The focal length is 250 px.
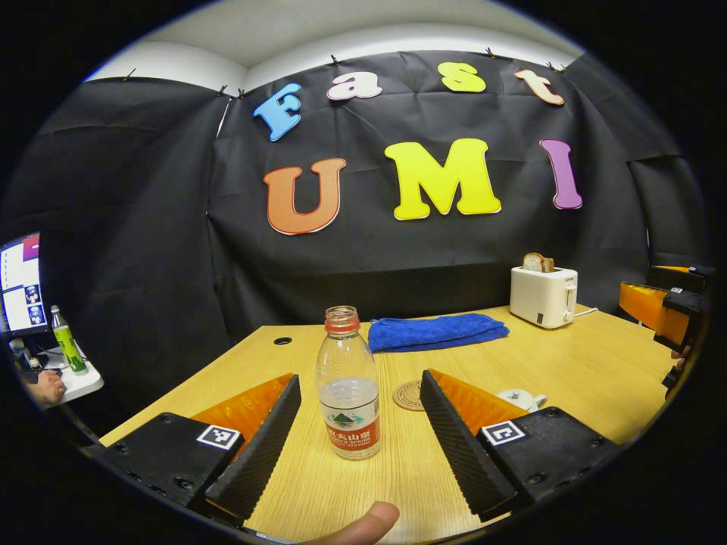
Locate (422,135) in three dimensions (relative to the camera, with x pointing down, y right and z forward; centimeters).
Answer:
(-48.2, 18.3, 62.5)

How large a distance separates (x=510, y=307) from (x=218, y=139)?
50.30 inches

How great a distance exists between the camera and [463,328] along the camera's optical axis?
0.486 metres

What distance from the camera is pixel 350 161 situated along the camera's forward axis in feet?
2.234

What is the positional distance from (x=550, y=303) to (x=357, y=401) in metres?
0.506

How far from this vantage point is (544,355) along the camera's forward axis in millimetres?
333

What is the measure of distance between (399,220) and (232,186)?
0.605 meters

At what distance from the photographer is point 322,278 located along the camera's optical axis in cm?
70.3

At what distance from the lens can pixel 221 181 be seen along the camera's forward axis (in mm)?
728

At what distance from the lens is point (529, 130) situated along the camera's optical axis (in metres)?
0.538

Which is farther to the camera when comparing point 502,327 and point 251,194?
point 251,194

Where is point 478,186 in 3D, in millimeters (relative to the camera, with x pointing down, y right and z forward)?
(-288, 338, 613)

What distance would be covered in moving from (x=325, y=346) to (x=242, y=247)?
685 millimetres

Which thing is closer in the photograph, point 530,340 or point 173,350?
point 530,340

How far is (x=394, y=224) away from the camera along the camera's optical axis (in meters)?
0.664

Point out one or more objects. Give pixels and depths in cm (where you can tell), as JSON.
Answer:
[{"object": "folded blue towel", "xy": [437, 331], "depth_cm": 48.9}, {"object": "green bottle", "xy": [66, 340]}, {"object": "clear water bottle", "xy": [349, 386]}, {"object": "wooden table", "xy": [583, 364]}, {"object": "round coaster", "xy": [408, 394], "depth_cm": 30.3}, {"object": "white teapot", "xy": [522, 399]}]

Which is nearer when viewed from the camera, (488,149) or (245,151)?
(488,149)

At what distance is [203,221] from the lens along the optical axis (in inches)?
27.60
